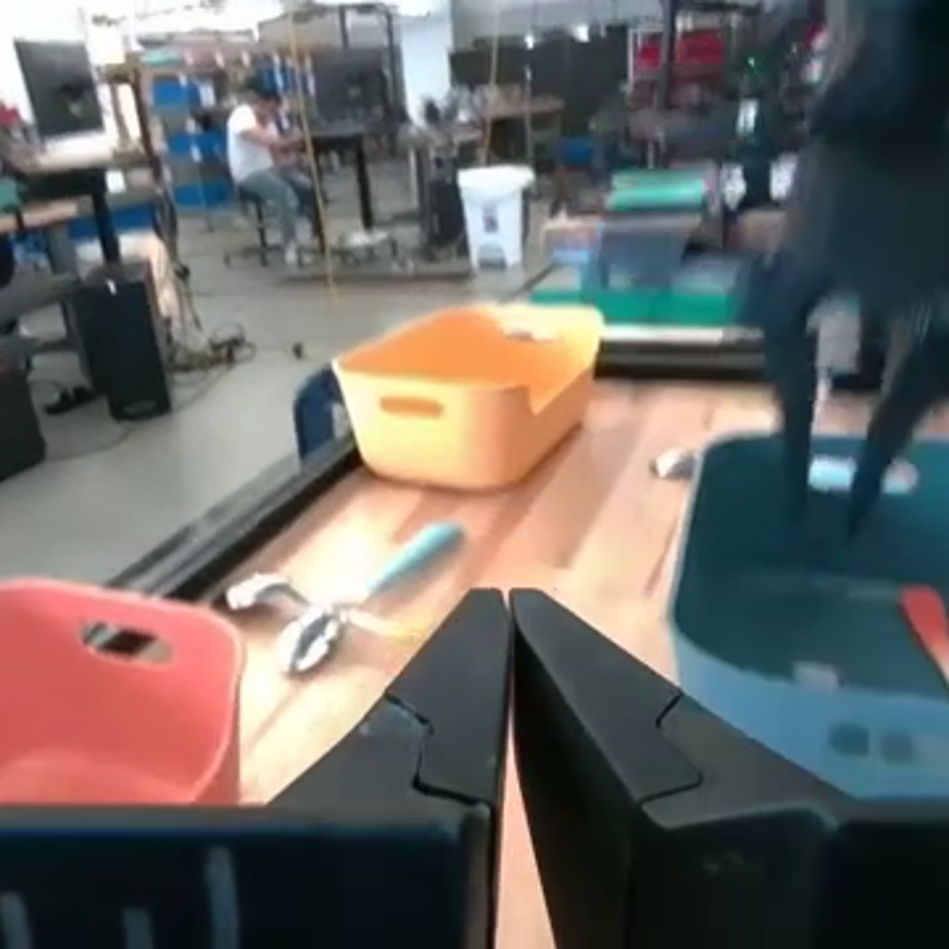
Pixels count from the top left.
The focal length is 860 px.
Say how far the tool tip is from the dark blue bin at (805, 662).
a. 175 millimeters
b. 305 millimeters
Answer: b
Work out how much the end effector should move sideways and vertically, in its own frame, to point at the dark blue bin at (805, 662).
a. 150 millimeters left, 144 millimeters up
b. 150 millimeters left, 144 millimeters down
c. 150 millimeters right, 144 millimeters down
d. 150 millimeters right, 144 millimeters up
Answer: c
